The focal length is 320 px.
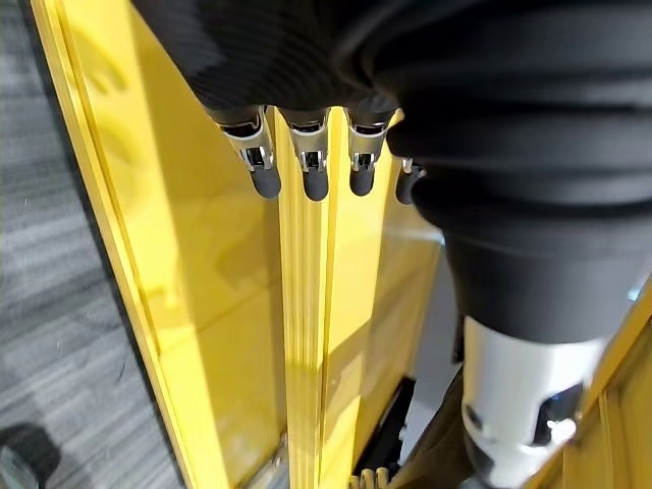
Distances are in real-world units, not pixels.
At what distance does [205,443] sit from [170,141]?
2.387 ft

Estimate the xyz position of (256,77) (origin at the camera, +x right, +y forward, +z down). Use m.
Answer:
(-0.019, 0.078, -0.045)

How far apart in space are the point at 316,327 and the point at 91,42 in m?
0.454

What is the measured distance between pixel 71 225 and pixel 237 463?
80.4cm

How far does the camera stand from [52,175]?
57.7 centimetres

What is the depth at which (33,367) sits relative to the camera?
632 mm

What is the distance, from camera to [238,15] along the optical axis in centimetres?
6.3

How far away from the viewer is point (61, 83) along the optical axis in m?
0.400

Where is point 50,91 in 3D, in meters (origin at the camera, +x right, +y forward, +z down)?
(-0.484, 0.540, -0.293)

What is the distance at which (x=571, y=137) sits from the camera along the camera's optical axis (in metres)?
0.046

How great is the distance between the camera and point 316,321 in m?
0.302

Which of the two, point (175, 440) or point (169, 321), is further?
point (175, 440)

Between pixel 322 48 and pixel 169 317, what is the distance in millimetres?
656

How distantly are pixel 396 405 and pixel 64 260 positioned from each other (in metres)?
0.770

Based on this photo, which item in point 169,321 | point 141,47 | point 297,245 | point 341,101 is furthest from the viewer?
point 169,321

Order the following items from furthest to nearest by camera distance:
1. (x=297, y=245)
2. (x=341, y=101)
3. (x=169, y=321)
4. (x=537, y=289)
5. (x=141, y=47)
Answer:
1. (x=169, y=321)
2. (x=141, y=47)
3. (x=297, y=245)
4. (x=341, y=101)
5. (x=537, y=289)

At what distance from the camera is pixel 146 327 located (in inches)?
23.13

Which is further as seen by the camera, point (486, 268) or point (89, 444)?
point (89, 444)

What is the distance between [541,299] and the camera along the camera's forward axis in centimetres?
6.2

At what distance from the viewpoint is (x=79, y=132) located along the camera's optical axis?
42.6cm

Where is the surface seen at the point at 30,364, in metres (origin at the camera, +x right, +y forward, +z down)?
(-0.600, 0.626, 0.201)

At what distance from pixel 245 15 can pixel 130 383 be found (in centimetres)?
98.9

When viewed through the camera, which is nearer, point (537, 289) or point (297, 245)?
point (537, 289)
